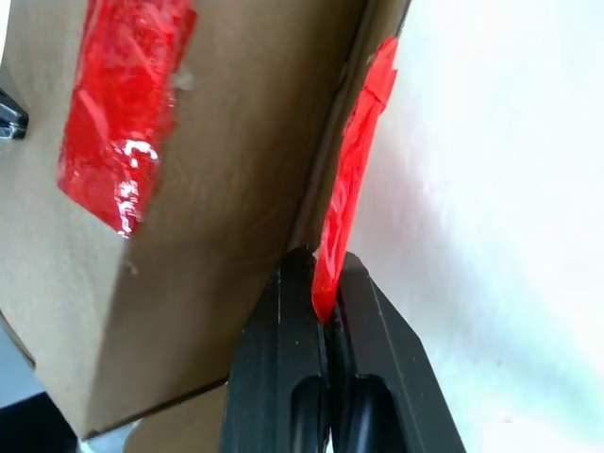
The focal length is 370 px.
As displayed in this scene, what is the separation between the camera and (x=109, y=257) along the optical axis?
7.0 centimetres

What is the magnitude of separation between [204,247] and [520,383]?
8.9cm

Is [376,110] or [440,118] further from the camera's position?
[440,118]

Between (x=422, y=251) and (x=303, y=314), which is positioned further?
(x=422, y=251)

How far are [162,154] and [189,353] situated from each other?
5.0 centimetres

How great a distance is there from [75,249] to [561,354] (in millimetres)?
119

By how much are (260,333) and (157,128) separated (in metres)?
0.039

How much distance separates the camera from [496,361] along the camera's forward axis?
0.328 ft

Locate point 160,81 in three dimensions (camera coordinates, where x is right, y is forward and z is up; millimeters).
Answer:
(-22, 61, 24)

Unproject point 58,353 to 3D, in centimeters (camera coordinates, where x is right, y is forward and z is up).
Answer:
(-5.5, 8.4, -2.9)

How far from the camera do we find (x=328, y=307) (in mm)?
66

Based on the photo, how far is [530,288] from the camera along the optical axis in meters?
0.097

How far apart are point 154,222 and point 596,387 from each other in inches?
4.31

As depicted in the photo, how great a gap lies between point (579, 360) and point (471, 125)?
67 mm

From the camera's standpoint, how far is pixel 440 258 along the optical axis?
0.350ft

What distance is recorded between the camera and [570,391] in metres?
0.092

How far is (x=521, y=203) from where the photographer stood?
3.86 inches

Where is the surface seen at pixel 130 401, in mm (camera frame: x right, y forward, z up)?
(-38, 83, -40)

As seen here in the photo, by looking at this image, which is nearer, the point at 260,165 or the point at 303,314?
the point at 303,314

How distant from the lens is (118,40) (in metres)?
0.063

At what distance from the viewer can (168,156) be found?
0.065m
